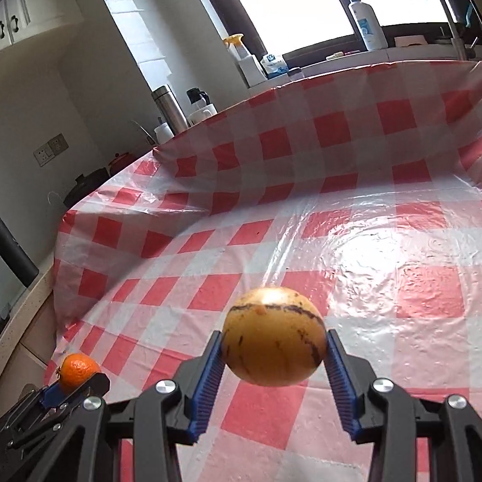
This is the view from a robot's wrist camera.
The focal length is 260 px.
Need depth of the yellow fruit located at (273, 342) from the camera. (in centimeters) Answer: ~10cm.
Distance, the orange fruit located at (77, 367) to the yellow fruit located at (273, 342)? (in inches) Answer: ~7in.
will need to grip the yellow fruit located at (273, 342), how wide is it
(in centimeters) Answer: ~4cm.
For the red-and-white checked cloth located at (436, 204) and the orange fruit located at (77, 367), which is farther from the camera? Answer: The red-and-white checked cloth.
